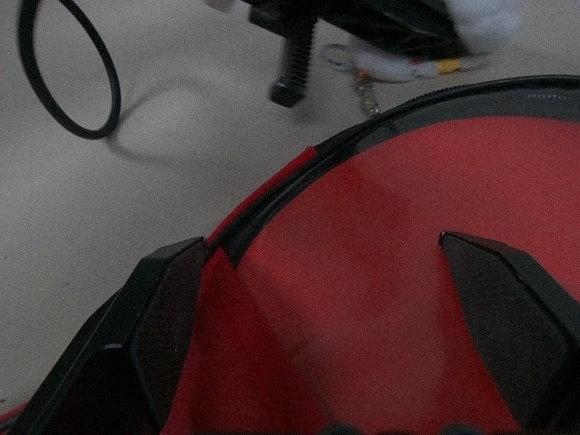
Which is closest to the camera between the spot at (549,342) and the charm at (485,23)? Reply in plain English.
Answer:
The spot at (549,342) is nearer.
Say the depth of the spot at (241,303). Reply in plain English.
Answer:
Around 9.9 cm.
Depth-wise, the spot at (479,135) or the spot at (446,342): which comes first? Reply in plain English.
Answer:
I'd say the spot at (446,342).
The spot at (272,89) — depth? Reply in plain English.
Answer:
The camera is 14.3 cm from the spot at (272,89).
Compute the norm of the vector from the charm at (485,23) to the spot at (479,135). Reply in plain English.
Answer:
Just about 5.4 cm.
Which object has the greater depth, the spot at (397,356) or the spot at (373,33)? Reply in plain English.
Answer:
The spot at (373,33) is further away.
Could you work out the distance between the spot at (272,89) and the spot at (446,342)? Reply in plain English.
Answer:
Roughly 10.9 cm.
